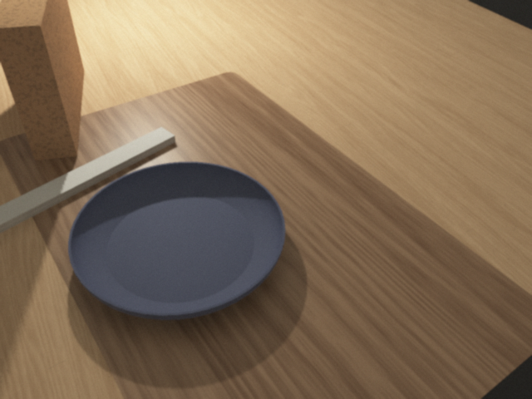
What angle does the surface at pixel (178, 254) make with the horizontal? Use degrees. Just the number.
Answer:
0
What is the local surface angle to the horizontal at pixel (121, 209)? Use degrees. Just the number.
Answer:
22
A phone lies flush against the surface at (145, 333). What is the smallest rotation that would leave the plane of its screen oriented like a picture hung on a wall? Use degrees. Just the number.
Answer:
90
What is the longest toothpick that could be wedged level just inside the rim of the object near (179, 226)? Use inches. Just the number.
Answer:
7
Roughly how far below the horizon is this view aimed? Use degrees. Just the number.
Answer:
42
